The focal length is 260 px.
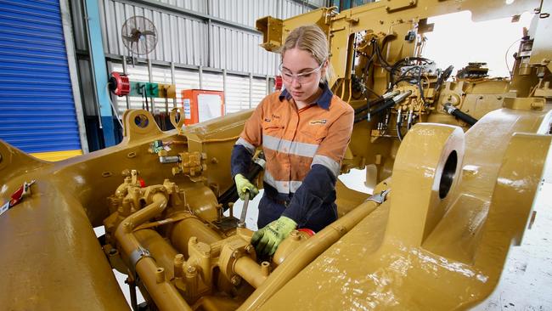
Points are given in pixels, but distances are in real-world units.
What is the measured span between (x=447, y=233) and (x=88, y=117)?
20.1 feet

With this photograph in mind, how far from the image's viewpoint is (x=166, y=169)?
1882 mm

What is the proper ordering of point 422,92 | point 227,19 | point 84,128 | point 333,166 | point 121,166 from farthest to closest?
point 227,19 → point 84,128 → point 422,92 → point 121,166 → point 333,166

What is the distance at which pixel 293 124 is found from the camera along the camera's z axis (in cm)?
138

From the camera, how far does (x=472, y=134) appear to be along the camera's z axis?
1.06 m

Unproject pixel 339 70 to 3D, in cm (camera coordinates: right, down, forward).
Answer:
(72, -96, 293)

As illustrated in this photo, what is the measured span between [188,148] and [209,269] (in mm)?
1235

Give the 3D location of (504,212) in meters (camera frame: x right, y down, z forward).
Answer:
(0.41, 0.10, 0.46)

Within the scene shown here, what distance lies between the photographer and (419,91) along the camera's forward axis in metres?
2.61

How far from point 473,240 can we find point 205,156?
1634mm

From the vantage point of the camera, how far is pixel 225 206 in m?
2.28

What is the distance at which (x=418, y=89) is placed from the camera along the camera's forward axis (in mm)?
2621

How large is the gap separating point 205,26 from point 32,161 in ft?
19.9

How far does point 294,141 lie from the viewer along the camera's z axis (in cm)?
138

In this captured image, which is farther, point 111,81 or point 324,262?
point 111,81

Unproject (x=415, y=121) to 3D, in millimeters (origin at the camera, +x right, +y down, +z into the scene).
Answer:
(1507, -362, 2791)

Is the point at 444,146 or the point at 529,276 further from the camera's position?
the point at 529,276

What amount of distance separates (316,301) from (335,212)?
43.6 inches

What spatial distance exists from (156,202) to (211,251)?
0.64 m

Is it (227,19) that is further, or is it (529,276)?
(227,19)

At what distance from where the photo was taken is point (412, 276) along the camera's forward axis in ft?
1.60

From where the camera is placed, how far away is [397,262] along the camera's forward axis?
520 mm

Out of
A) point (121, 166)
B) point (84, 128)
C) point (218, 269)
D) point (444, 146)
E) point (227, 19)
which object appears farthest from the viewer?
point (227, 19)
